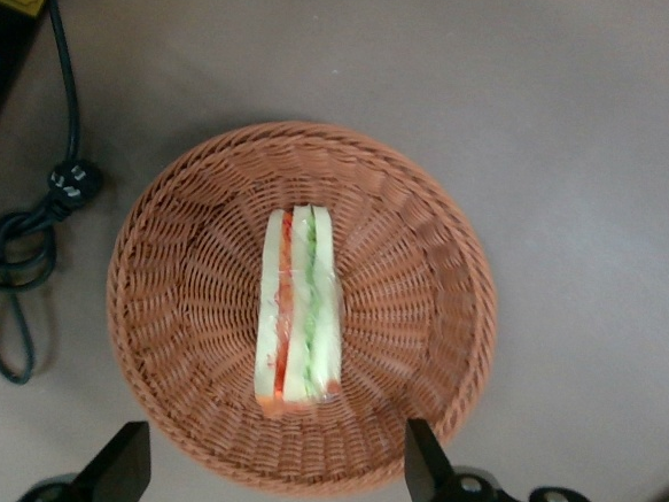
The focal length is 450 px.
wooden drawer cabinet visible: False
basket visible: True
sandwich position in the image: <300, 307>
